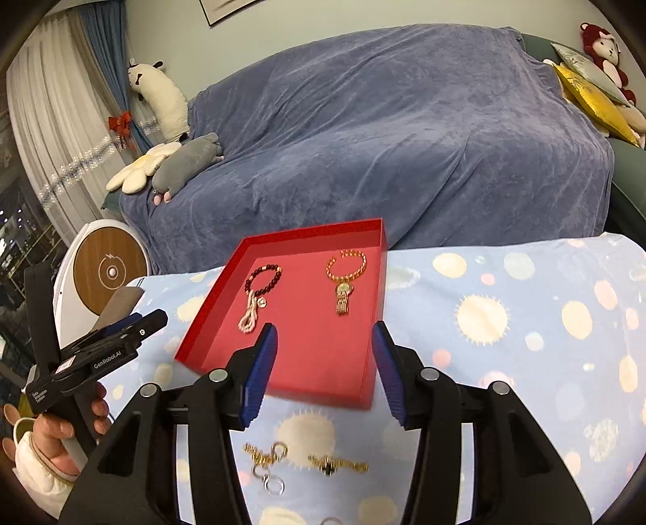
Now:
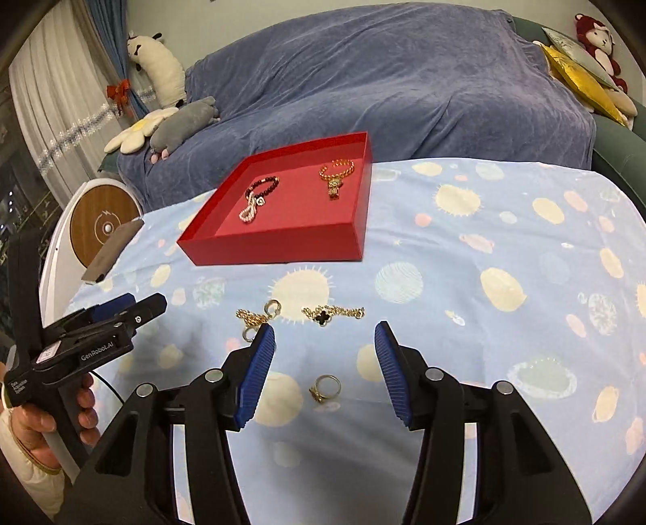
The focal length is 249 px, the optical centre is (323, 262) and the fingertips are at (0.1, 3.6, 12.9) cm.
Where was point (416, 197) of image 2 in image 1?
[437, 315]
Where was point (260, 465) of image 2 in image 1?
out of view
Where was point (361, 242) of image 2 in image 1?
[370, 393]
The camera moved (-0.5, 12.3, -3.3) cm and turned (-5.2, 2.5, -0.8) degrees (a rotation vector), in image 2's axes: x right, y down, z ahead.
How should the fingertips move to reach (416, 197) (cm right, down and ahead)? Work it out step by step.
In image 1: (437, 315)
Lens distortion: too large to triangulate
Depth by eye ≈ 29.5 cm
Right of the camera ≈ 12.0 cm
Down from the camera ≈ -8.3 cm
From the fingertips = (right, down, depth) − fingertips = (12.0, -8.3, 29.5) − (0.1, 3.6, 12.9) = (11.9, -11.9, 16.6) cm
Between the fingers? no
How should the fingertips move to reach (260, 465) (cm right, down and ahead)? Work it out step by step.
In image 1: out of view, so can't triangulate
Depth by eye ≈ 13.8 cm
Right of the camera ≈ -4.8 cm
Down from the camera ≈ 15.4 cm
From the fingertips = (right, down, depth) − fingertips = (-4.8, 15.4, 13.8) − (0.1, 3.6, 12.9) = (-4.9, 11.8, 0.9) cm
Between the fingers? no
